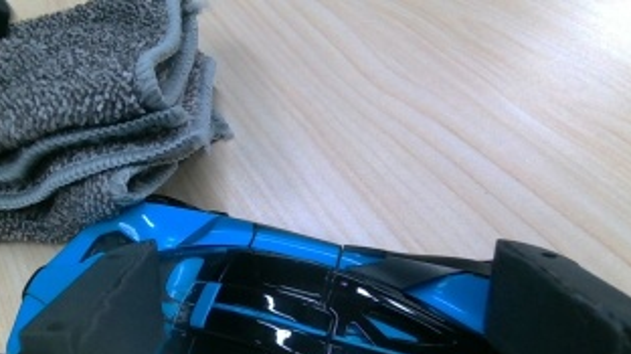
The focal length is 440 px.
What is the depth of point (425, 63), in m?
0.19
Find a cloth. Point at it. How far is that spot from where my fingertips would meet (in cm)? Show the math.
Where the fingertips would meet: at (321, 267), depth ≈ 11.2 cm
Cloth: at (79, 114), depth ≈ 12.6 cm
Ahead = object depth − fingertip depth = 12.6 − 11.2 = 1.4 cm
Right of the fingertips ≈ -6.8 cm
Down from the fingertips ≈ -4.3 cm
Straight-line distance = √(ahead² + right² + down²) = √(1.4² + (-6.8)² + (-4.3)²) = 8.2 cm
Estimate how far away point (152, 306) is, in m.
0.08
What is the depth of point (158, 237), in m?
0.12
